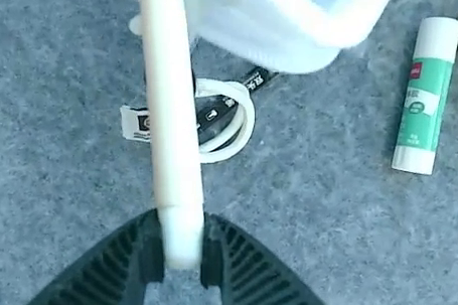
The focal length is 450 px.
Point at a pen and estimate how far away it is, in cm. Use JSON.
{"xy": [168, 99], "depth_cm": 12.1}
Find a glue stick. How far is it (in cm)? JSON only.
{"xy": [424, 99], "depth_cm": 23.1}
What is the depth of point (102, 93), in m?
0.25
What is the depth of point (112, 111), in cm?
25.1
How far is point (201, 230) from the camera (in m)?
0.12
